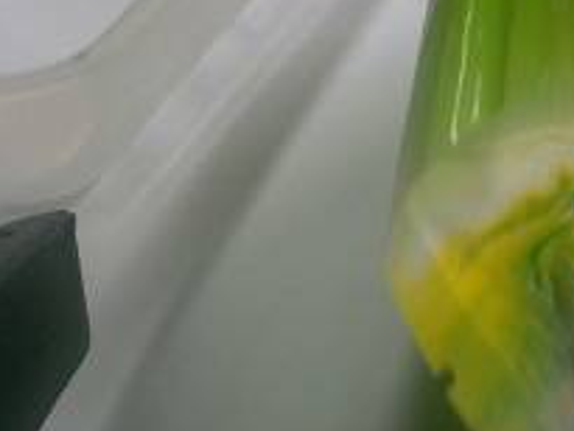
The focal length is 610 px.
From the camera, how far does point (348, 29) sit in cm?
18.1

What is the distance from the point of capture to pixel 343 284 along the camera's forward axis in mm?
141

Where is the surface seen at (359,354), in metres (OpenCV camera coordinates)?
(0.016, 0.031, 0.134)

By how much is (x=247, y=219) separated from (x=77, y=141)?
43 millimetres

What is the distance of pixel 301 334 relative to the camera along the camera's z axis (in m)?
0.13

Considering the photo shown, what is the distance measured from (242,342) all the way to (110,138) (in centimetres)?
5.7

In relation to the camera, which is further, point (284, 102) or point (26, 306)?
point (284, 102)

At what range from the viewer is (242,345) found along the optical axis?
129 millimetres

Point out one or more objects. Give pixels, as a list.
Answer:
- clear plastic container (141, 76)

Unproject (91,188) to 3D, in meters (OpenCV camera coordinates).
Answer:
(-0.043, -0.006, 0.138)

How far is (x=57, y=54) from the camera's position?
15.4cm

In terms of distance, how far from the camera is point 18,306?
77mm

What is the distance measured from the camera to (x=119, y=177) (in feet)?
0.46

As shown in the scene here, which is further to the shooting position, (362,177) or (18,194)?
(362,177)

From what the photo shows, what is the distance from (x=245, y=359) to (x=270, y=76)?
7.8 cm

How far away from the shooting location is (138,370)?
0.399ft

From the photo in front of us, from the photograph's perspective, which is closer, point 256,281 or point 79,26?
point 256,281

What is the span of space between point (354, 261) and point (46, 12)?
100mm
